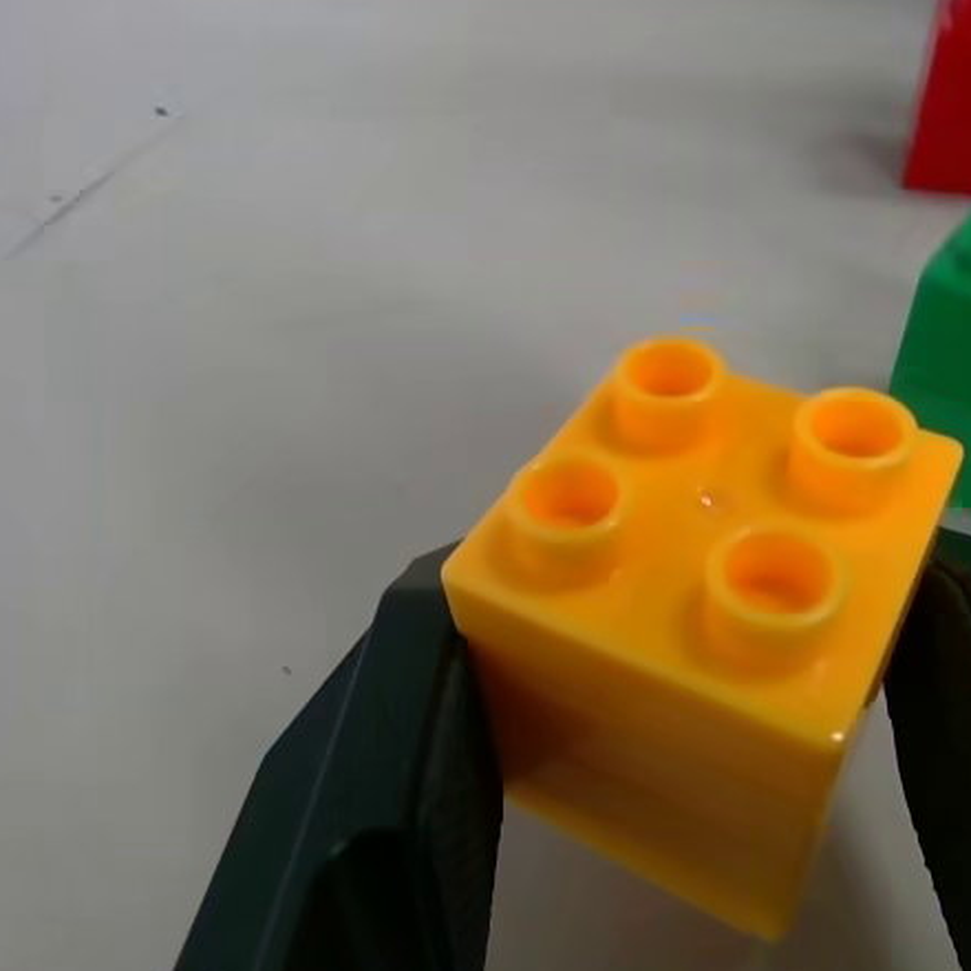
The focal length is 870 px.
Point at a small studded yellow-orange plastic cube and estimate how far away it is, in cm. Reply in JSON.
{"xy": [680, 594], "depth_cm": 7.0}
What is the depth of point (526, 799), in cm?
8.7
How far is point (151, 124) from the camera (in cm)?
24.6
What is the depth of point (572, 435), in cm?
8.3
